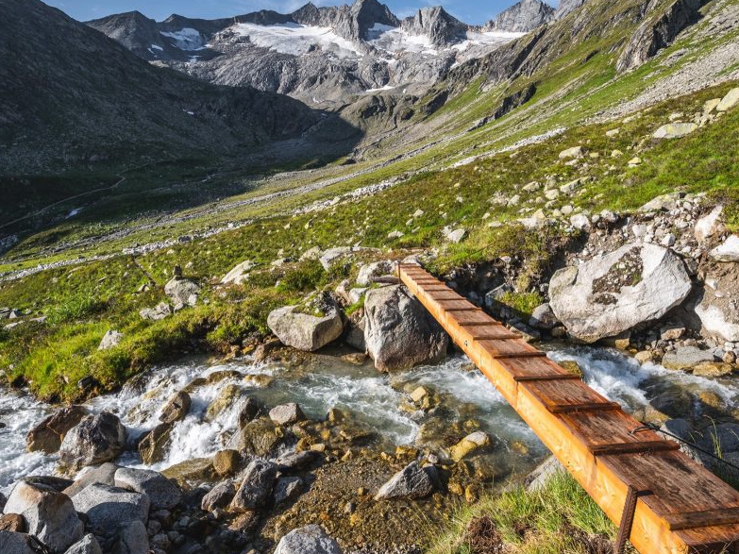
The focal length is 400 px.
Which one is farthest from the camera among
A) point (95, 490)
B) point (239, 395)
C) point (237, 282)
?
point (237, 282)

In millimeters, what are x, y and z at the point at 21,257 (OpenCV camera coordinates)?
(-44716, -2667, 54890)

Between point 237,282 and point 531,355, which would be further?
point 237,282

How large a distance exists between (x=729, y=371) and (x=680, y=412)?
8.82 ft

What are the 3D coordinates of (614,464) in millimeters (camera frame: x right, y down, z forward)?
(3003, 2283, 4711)

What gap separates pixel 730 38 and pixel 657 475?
9569 centimetres

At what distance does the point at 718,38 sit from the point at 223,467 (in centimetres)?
10560

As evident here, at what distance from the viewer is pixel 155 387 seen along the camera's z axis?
1356cm

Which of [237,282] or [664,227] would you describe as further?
[237,282]

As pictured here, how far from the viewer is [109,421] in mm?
11088

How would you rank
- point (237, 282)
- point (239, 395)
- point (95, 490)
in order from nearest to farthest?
point (95, 490), point (239, 395), point (237, 282)

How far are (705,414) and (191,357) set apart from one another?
1594 cm

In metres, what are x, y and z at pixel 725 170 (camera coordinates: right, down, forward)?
(14.95, -4.48, 15.58)

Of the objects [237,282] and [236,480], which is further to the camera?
[237,282]

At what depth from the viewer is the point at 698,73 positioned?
171ft

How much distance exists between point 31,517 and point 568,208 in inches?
767

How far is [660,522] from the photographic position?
3.74 meters

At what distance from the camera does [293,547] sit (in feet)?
20.2

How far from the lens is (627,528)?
4119mm

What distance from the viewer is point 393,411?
11065 mm

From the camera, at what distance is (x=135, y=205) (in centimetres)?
8230

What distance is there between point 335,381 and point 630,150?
21.0m

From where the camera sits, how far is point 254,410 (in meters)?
11.4
